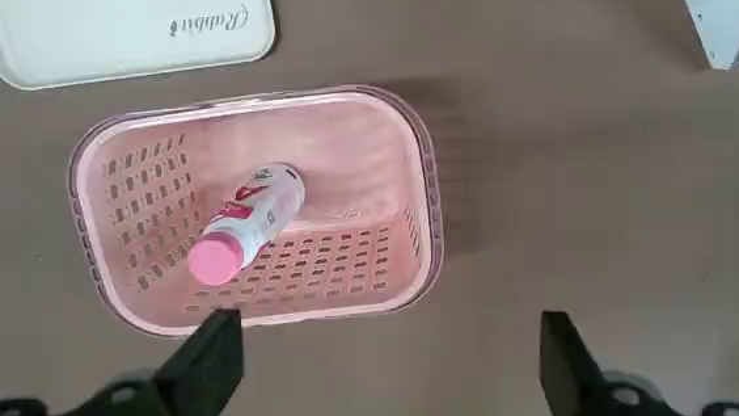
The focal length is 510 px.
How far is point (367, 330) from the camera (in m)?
0.634
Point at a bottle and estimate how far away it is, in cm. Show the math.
Pixel: (243, 222)
Endpoints: (226, 205), (267, 243)
Size in pixels = √((267 - 226)² + (243 - 205)²) = 56 px
Real size ≈ 4.9 cm
Depth = focal length × real size / size in pixels = 510 × 4.9 / 56 = 44.6 cm
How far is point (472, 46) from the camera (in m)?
0.563
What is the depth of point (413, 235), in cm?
49.9
